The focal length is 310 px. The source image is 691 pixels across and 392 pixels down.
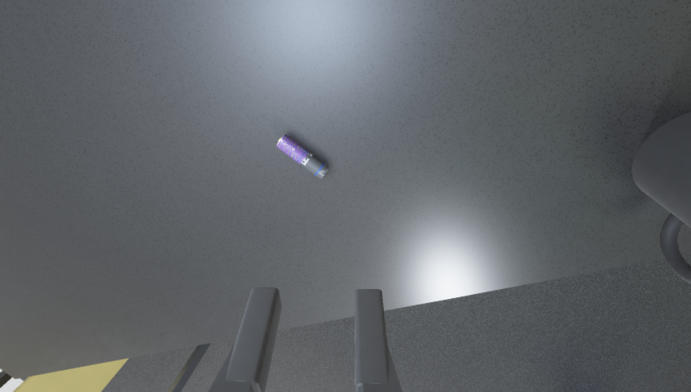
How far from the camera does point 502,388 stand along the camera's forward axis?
169.4 cm

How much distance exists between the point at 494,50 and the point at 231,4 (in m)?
0.202

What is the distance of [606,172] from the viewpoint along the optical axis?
0.823 feet

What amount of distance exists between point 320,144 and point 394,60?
0.313ft

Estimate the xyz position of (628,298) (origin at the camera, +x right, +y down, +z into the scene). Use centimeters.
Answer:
(115.5, 42.1, 126.0)

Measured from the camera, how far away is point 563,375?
1553 millimetres

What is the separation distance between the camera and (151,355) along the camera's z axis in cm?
225.3

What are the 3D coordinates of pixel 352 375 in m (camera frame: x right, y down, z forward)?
(0.038, 1.108, 1.903)

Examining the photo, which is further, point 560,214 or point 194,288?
point 194,288

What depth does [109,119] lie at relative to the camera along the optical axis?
315 millimetres

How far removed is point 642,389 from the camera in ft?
4.915

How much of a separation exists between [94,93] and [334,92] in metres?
0.241

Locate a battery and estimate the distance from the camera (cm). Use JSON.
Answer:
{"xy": [302, 156], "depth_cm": 28.0}

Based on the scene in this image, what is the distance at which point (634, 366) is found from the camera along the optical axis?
1.433 m

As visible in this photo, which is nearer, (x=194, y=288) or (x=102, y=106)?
(x=102, y=106)

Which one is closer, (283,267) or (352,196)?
(352,196)

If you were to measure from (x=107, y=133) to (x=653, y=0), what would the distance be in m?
0.466

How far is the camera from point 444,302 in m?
1.458
